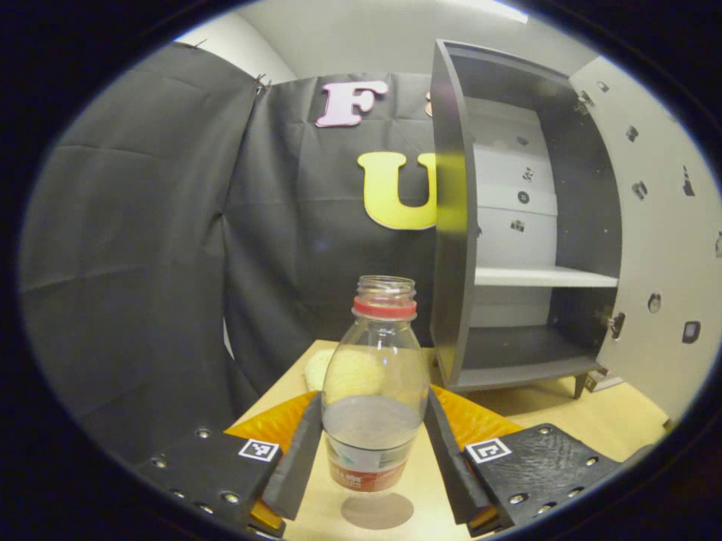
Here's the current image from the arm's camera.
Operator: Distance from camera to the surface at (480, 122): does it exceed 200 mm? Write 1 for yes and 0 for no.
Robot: 1
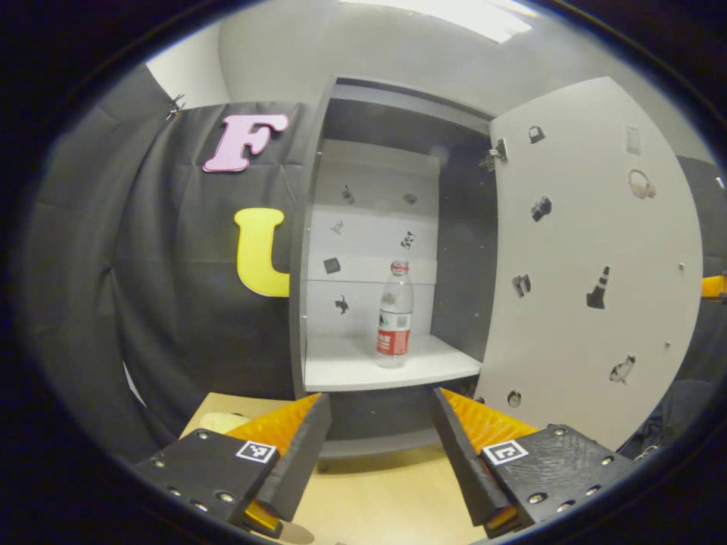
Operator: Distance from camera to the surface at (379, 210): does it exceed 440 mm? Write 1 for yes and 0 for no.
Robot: 1
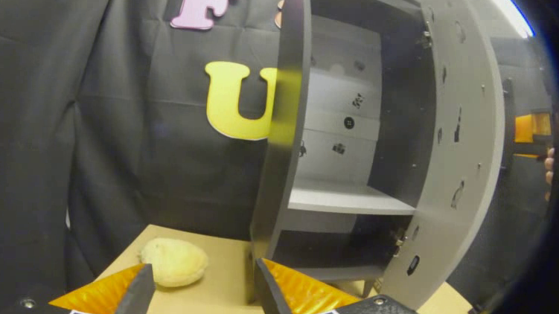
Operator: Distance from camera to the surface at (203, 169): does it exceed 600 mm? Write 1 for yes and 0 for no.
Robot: 1
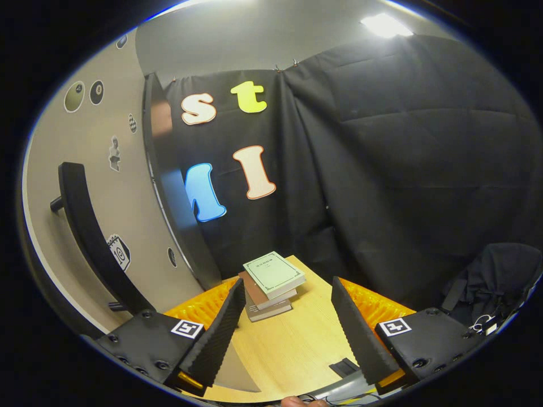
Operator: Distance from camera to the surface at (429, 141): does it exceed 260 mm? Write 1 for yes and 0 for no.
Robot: 1
